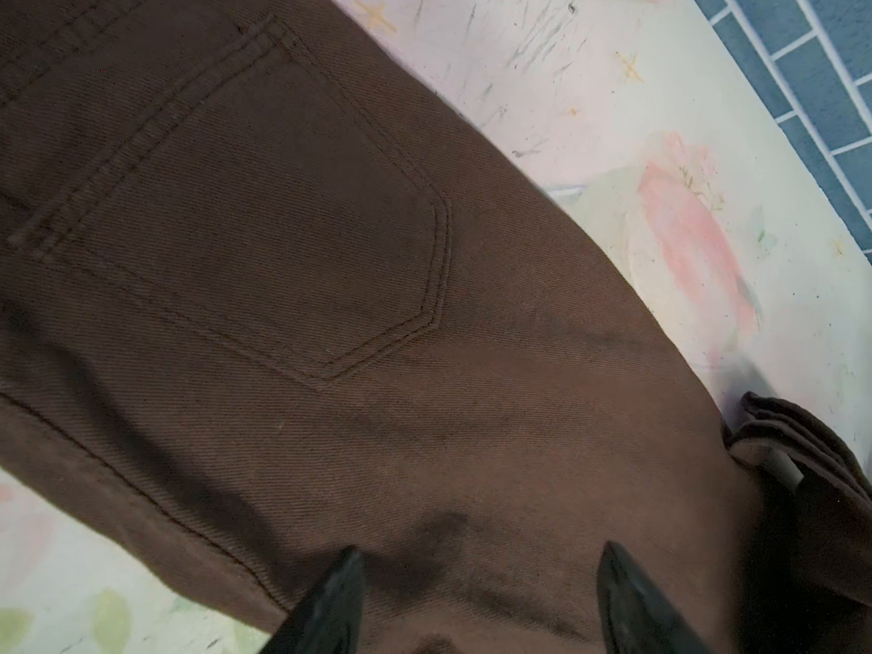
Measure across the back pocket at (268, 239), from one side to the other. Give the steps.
True span ≈ 12.0 cm
Opposite edges: (179, 323), (384, 131)
Apparent span = √((384 − 179)² + (323 − 131)²) = 281 px
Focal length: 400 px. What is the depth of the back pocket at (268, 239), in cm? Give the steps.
Distance from the camera = focal length × true span / apparent span = 400 × 12.0 / 281 = 17.1 cm
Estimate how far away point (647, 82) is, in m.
0.319
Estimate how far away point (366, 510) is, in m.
0.181
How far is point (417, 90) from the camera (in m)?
0.206
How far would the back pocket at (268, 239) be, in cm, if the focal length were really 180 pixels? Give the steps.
Distance from the camera = focal length × true span / apparent span = 180 × 12.0 / 281 = 7.7 cm
